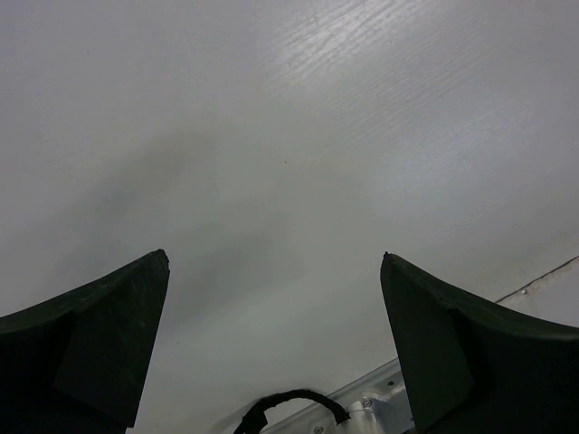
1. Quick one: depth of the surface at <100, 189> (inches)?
11.1 inches
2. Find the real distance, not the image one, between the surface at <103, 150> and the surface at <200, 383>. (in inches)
9.3 inches
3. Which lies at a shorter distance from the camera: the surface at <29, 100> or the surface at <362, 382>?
the surface at <29, 100>
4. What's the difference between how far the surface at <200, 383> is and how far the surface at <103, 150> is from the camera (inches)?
3.0 inches
